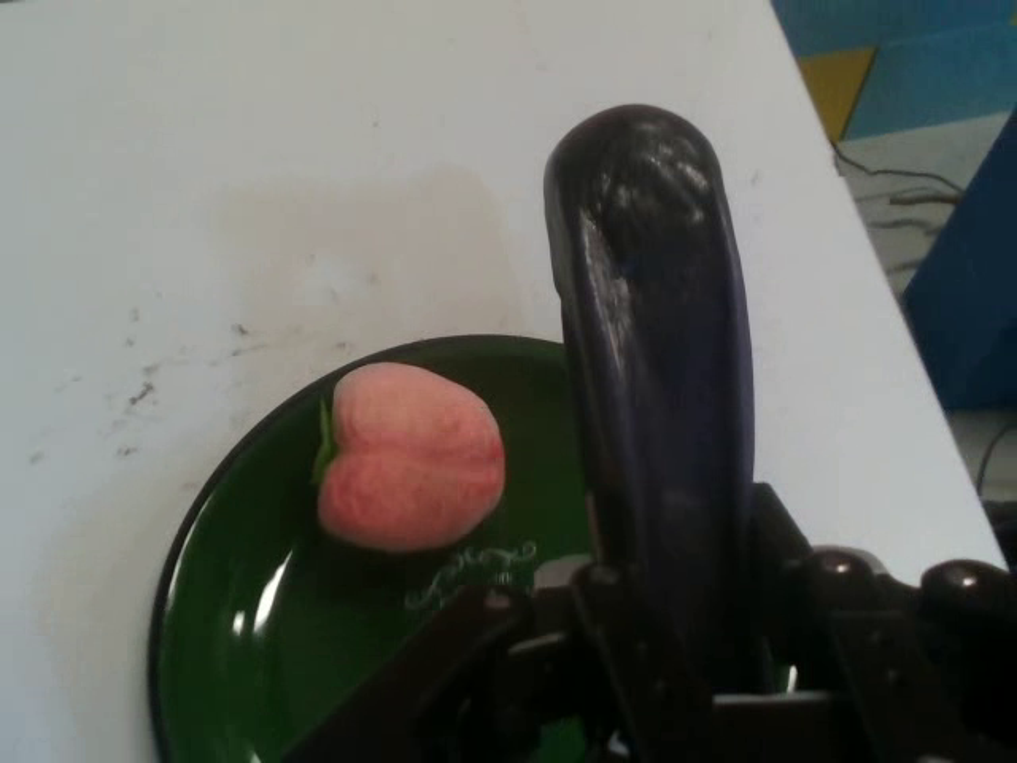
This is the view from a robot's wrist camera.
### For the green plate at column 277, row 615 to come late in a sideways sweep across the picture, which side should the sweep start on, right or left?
right

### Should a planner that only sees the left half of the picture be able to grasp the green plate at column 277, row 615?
yes

